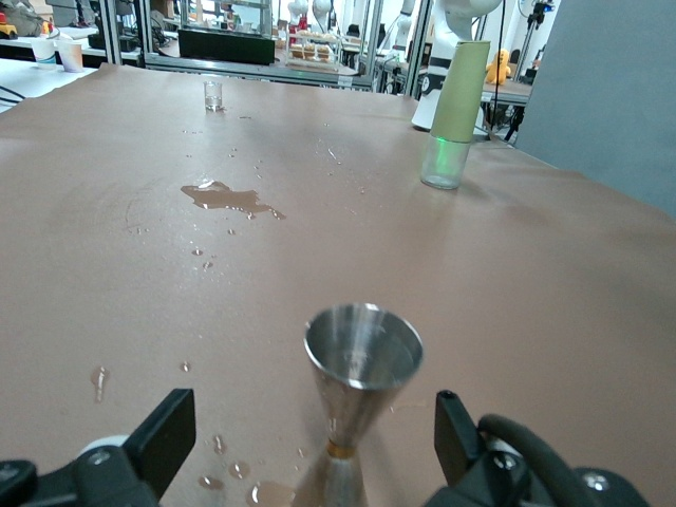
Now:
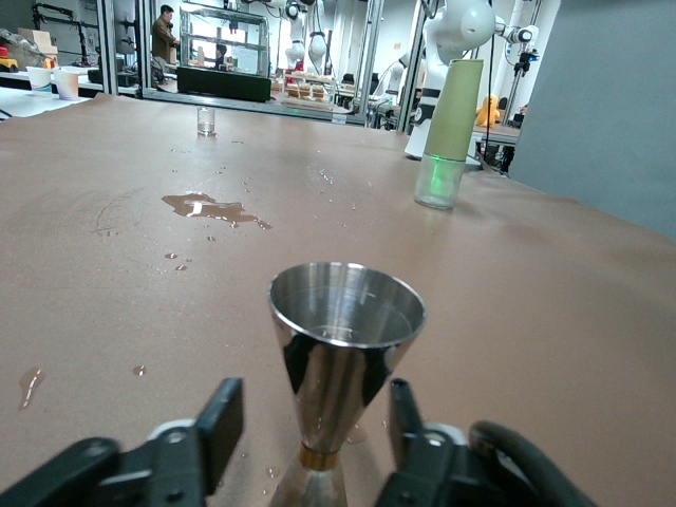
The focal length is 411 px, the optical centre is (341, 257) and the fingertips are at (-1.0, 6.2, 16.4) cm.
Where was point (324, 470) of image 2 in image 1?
[346, 458]
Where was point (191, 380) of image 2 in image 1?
[229, 375]
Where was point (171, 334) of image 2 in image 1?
[207, 331]
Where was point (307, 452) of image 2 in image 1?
[333, 446]
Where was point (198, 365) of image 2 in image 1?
[233, 361]
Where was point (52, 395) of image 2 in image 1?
[119, 390]
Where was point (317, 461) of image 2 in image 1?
[340, 452]
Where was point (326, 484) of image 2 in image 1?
[348, 468]
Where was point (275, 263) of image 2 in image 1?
[291, 256]
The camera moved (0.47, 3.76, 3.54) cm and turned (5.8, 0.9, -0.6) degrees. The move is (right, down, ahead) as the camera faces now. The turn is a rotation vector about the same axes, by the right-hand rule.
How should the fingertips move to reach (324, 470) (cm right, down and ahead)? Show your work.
Match in image 1: (346, 458)
Lens distortion: small
Without the rotation = (346, 458) rotated by (-5.8, -0.9, 0.6) degrees = (337, 512)
Shift in y = 512 - 470 = 42 px
Pixels from centre = 512 - 257 = 255 px
Depth = (focal length * move down - pixels from centre * move ahead) / shift = (411 * 3.76 - 255 * 3.54) / 42 = (1545.36 - 902.7) / 42 = 642.66 / 42 = 15.3 cm
Right of the camera = (x - centre x) * depth / focal length = (324 - 341) * 15.3 / 411 = -0.6 cm
Down from the camera = (y - centre y) * depth / focal length = (470 - 257) * 15.3 / 411 = 7.9 cm
Offset = (right, down, depth) - fingertips = (-0.6, 7.9, 15.3) - (-1.0, 6.2, 16.4) = (0.4, 1.7, -1.1) cm
Would closing now pinch that exact spot? maybe
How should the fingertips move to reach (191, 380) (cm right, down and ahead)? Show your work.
Match in image 1: (229, 375)
Lens distortion: small
Without the rotation = (229, 375) rotated by (-5.8, -0.9, 0.6) degrees = (216, 421)
Shift in y = 421 - 380 = 41 px
Pixels from centre = 421 - 257 = 164 px
Depth = (focal length * move down - pixels from centre * move ahead) / shift = (411 * 3.76 - 164 * 3.54) / 41 = (1545.36 - 580.56) / 41 = 964.8 / 41 = 23.5 cm
Right of the camera = (x - centre x) * depth / focal length = (191 - 341) * 23.5 / 411 = -8.6 cm
Down from the camera = (y - centre y) * depth / focal length = (380 - 257) * 23.5 / 411 = 7.0 cm
Offset = (right, down, depth) - fingertips = (-8.6, 7.0, 23.5) - (-1.0, 6.2, 16.4) = (-7.6, 0.8, 7.1) cm
Would closing now pinch that exact spot? no
